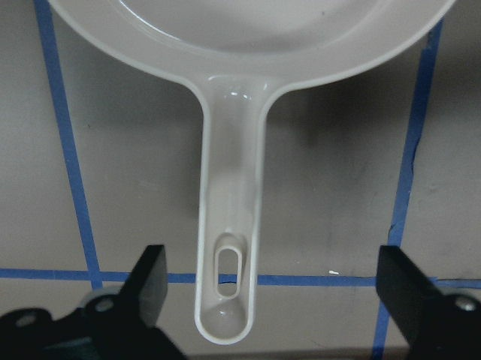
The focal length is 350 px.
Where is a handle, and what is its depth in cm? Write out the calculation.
Position in the image: (236, 104)
Edges: (230, 343), (236, 77)
Apparent size = √((236 − 230)² + (343 − 77)²) = 266 px
Actual size ≈ 16.7 cm
Depth = focal length × actual size ÷ apparent size = 350 × 16.7 ÷ 266 = 22.0 cm
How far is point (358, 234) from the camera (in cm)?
25.9
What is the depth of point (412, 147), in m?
0.24
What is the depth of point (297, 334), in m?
0.29
